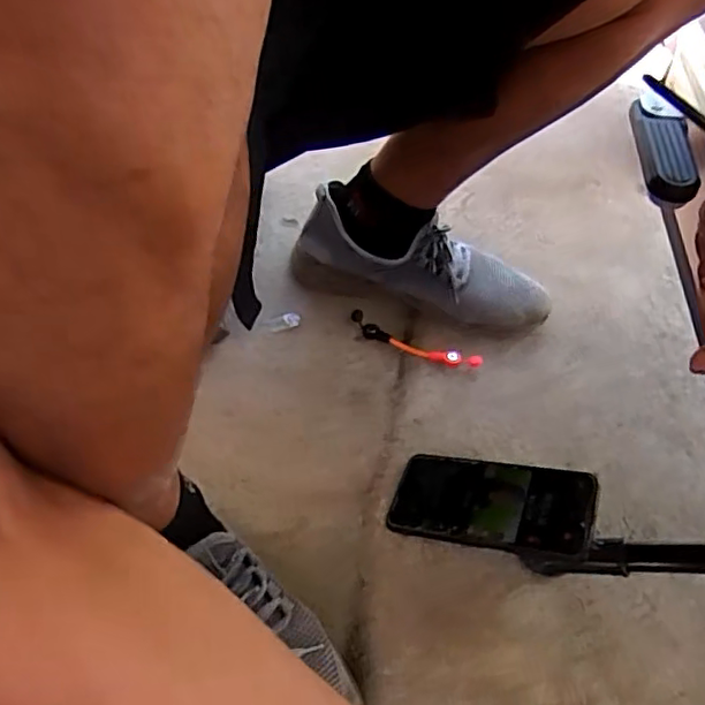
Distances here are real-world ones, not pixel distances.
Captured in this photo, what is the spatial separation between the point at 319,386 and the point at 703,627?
386mm

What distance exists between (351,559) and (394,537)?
0.131ft

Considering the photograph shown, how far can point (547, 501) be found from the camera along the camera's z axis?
512 millimetres

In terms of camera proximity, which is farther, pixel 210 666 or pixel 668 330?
pixel 668 330

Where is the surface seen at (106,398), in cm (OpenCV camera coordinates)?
(-7.7, 1.4, 20.7)

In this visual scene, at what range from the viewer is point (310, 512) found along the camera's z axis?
22.63 inches

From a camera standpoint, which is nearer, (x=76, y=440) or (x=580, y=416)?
(x=76, y=440)

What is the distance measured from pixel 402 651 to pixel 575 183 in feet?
2.12

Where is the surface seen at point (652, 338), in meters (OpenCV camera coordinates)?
(0.327, -0.016, 0.721)

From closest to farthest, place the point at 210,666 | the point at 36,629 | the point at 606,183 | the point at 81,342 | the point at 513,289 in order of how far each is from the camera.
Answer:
the point at 81,342 < the point at 36,629 < the point at 210,666 < the point at 513,289 < the point at 606,183

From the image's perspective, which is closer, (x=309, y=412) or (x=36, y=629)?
(x=36, y=629)

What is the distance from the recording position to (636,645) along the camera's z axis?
516 mm

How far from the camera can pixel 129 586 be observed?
0.26 m

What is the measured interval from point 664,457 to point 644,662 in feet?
0.65

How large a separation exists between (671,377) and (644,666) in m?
0.30

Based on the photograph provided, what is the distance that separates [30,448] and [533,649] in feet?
1.35

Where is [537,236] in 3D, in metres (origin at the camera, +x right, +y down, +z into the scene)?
(0.219, -0.137, 0.786)

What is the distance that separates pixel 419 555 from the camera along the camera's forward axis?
546mm

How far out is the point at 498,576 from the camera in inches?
21.10

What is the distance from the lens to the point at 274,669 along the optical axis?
0.27 m

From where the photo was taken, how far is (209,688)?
0.25 metres

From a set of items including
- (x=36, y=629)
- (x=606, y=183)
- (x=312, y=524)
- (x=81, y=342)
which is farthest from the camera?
(x=606, y=183)

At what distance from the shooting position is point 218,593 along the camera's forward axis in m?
0.28
